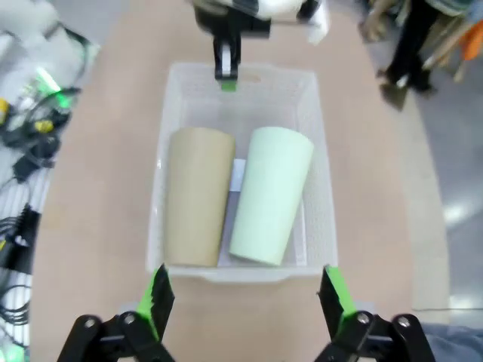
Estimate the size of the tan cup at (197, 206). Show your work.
True size ≈ 15.5 cm
Edges: (193, 264), (203, 128)
Size in pixels = √((203 - 193)² + (264 - 128)²) = 136 px
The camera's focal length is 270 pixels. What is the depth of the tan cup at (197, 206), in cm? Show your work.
Distance = focal length × true size / size in pixels = 270 × 15.5 / 136 = 30.8 cm
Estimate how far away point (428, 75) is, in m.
1.656
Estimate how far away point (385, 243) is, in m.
0.383
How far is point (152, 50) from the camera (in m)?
0.475
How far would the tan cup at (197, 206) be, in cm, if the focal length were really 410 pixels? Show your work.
Distance = focal length × true size / size in pixels = 410 × 15.5 / 136 = 46.7 cm
